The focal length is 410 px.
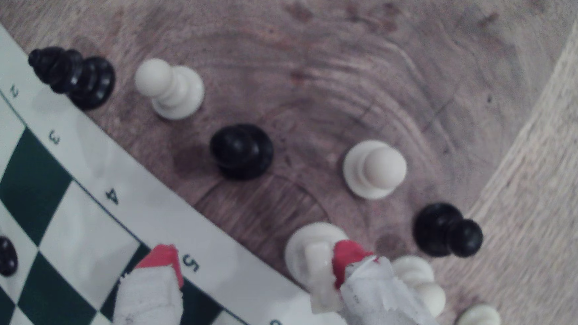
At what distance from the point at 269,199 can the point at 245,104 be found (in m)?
0.032

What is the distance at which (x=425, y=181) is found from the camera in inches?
5.14

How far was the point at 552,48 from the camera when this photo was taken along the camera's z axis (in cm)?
13.1

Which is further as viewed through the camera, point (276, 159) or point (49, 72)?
point (276, 159)

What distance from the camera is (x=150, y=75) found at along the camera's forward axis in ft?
0.351

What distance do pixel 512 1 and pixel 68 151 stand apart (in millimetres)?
188

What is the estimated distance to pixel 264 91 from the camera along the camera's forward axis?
0.135 metres

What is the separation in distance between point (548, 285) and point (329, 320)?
0.091 meters

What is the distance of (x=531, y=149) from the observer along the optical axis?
12.9 cm

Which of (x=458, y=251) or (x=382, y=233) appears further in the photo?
(x=382, y=233)

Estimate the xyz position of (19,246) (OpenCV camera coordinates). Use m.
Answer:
(-0.117, 0.036, 0.135)

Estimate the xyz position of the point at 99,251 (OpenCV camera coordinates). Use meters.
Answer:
(-0.070, 0.033, 0.134)

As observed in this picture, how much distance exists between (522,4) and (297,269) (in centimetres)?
14.0

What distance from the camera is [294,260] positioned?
0.128 metres

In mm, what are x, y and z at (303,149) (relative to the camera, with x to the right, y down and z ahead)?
(5, -4, 133)

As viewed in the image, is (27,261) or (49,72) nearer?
(49,72)

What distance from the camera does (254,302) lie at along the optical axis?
130mm

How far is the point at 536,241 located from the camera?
12.7cm

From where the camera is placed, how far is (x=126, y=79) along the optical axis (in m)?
0.137

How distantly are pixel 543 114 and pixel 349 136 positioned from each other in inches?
3.15

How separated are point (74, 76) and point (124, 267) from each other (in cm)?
7.0
